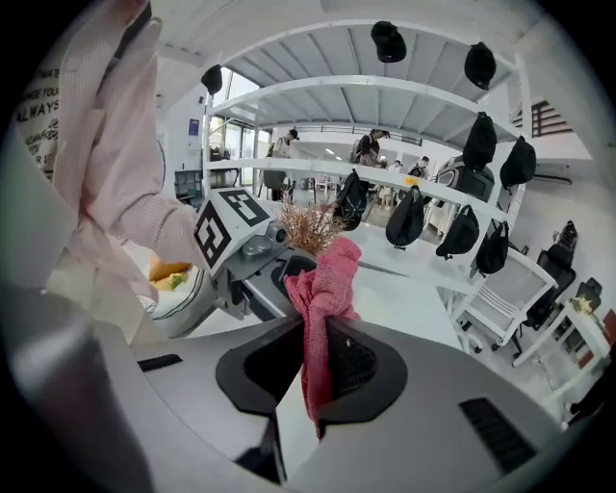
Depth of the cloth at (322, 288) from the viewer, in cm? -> About 10.5 cm from the camera.
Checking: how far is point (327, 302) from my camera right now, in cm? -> I'd say 10.0 cm.
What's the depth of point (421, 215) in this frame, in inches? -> Approximately 20.3 in.
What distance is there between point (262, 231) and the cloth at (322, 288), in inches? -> Around 3.7 in, point to point.
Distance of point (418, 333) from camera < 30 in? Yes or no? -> Yes.
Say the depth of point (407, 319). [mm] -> Around 349 mm.
